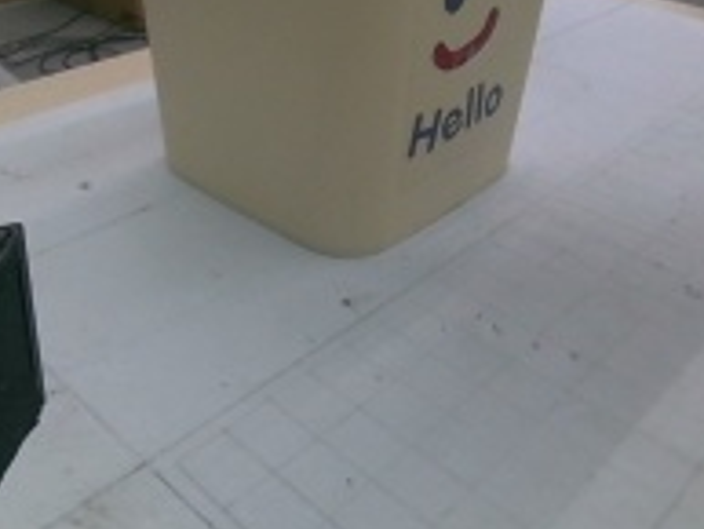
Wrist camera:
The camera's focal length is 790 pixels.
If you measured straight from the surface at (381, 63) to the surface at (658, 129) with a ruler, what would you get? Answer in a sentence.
Taking depth into account, the surface at (381, 63) and the surface at (658, 129) are 276 mm apart.
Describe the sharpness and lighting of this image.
The image is somewhat blurry and grainy, with soft, dim lighting.
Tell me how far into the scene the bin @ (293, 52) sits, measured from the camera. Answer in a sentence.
The z-distance from the camera to the bin @ (293, 52) is 312 mm.
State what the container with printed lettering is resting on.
a white surface with faint grid lines
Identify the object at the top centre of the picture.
It is a beige container with rounded corners, printed with a red smile and the word "Hello".
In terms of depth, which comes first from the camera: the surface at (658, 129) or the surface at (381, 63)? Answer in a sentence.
In this photo, of the surface at (658, 129) and the surface at (381, 63), the one closer to the camera is the surface at (381, 63).
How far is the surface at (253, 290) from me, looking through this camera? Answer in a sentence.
From where the picture was taken, the surface at (253, 290) is about 336 mm away.
